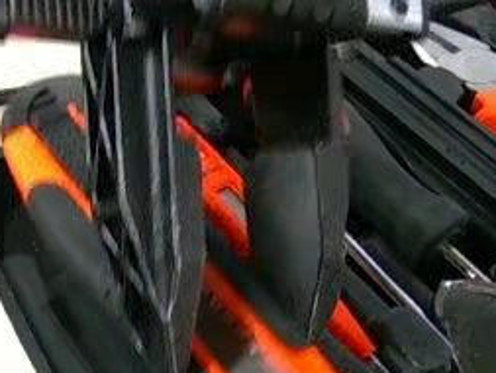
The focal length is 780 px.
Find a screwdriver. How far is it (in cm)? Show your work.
Pixel: (420, 224)
Edge pixels: (378, 233), (422, 186)
Apparent span = sqrt((422 - 378)**2 + (233 - 186)**2) = 64 px
Real span ~ 1.9 cm
Distance from the camera = focal length * real span / apparent span = 780 * 1.9 / 64 = 23.2 cm
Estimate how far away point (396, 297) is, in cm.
21.9
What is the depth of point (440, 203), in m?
0.227
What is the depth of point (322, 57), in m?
0.171
